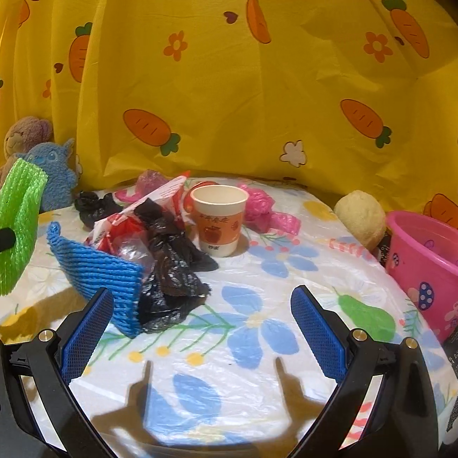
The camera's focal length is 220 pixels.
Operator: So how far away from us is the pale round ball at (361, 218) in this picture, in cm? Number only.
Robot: 36.7
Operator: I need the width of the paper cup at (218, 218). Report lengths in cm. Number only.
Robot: 6.7
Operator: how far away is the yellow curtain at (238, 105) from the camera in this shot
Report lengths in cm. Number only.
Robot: 38.2
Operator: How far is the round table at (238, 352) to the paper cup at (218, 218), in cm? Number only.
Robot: 15.0
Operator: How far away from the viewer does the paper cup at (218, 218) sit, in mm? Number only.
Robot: 254
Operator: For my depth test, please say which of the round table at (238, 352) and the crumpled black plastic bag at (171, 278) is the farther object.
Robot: crumpled black plastic bag
